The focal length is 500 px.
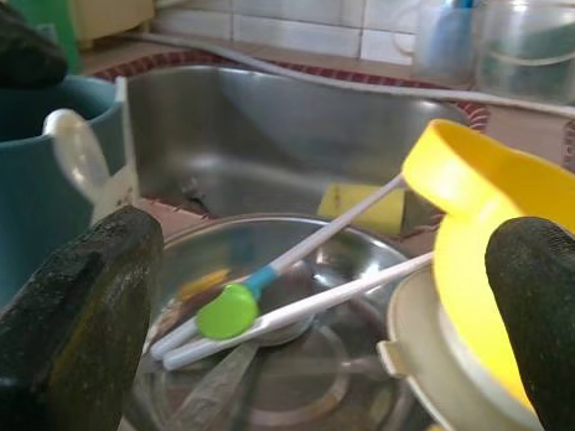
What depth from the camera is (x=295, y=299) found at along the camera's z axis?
225mm

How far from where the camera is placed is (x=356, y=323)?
0.212 m

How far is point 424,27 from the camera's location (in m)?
0.526

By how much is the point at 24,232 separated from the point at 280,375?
11.2 centimetres

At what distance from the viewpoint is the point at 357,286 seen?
8.33 inches

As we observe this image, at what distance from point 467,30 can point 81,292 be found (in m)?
0.526

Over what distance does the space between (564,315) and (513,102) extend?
1.467 ft

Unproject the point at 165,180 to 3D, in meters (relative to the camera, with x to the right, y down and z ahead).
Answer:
(-0.160, -0.046, 0.650)

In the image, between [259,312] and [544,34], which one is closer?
[259,312]

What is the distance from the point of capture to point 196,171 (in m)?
0.669

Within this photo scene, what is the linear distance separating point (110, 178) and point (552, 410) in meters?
0.166

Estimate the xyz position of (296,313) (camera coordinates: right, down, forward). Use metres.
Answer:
(0.004, 0.041, 0.207)

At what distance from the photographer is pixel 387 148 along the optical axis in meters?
0.572

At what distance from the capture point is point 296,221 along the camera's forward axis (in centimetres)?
25.5

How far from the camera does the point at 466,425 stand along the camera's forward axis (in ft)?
0.489

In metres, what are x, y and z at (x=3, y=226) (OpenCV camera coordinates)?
(-0.103, 0.004, 0.178)

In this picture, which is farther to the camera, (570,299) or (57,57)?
(57,57)

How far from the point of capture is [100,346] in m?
0.068

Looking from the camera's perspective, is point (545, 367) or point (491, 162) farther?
point (491, 162)

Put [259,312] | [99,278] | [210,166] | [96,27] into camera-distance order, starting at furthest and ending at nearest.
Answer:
[210,166]
[96,27]
[259,312]
[99,278]

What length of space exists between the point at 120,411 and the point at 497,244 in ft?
0.246

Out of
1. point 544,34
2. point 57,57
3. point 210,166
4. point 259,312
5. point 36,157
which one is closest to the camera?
point 36,157
